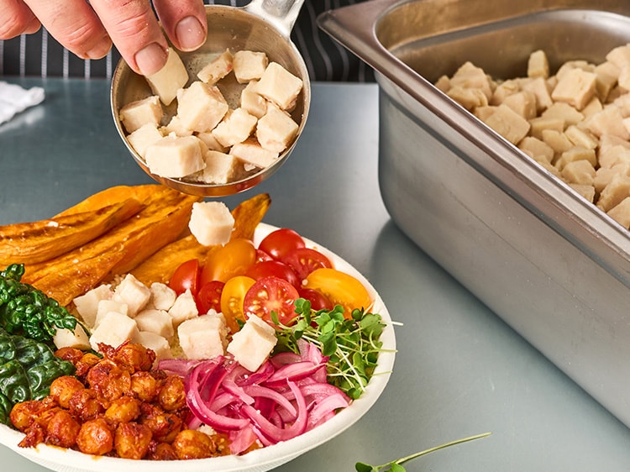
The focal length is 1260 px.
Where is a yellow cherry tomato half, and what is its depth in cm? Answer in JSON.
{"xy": [339, 289], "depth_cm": 54.5}
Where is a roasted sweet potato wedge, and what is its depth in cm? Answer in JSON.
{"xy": [127, 238], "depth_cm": 56.2}
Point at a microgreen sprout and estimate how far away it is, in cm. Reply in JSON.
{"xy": [401, 461], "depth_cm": 51.2}
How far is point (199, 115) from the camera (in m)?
0.511
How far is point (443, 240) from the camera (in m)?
0.596
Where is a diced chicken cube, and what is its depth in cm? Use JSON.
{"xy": [175, 156], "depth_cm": 49.0}
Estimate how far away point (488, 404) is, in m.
0.552
